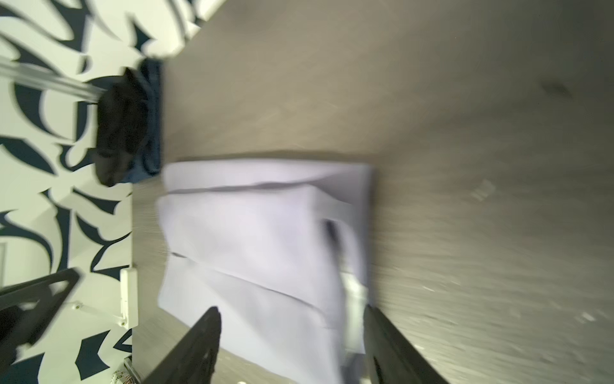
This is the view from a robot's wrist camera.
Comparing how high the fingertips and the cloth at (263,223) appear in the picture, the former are lower.
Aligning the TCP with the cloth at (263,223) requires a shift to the left.
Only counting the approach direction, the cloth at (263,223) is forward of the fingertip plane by 13 centimeters.
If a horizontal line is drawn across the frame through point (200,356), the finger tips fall above it.
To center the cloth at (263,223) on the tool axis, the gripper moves 4 centimeters left and 4 centimeters down.
